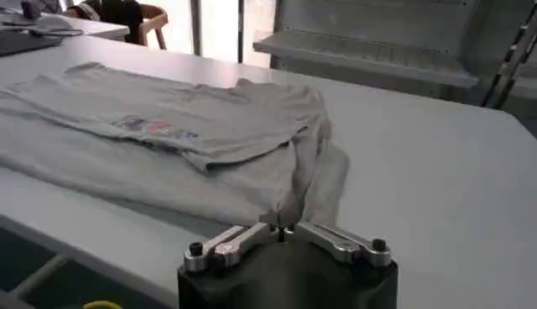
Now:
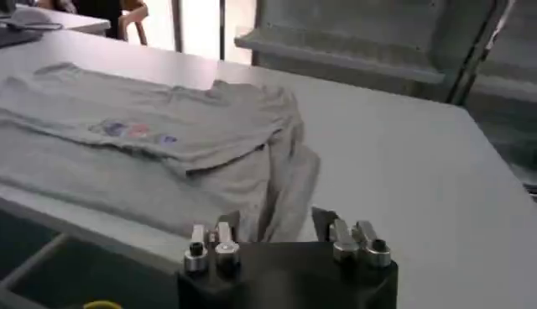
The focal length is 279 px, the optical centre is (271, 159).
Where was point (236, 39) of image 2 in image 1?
[254, 44]
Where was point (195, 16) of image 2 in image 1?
[214, 23]
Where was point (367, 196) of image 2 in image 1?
[410, 202]
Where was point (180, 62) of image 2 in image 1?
[201, 64]
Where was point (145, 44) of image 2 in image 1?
[164, 48]
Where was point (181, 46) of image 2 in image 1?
[200, 50]
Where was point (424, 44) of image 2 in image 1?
[452, 47]
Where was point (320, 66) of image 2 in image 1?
[341, 71]
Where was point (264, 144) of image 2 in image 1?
[289, 142]
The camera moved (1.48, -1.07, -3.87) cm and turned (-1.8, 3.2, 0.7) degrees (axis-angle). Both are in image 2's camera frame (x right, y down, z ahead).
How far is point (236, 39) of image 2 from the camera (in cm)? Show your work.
In image 1: (254, 44)
Lens distortion: small
Corrected for the turn = (254, 44) rotated by (1.8, -3.2, -0.7) degrees = (236, 33)
Shift in y = 33 − 39 = -6 px, too small to triangulate
Depth ≈ 127.2 cm
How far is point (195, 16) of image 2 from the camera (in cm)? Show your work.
In image 1: (214, 23)
Lens distortion: small
Corrected for the turn = (214, 23) rotated by (1.8, -3.2, -0.7) degrees = (195, 11)
Shift in y = 11 − 16 = -5 px, too small to triangulate
Depth ≈ 187.9 cm
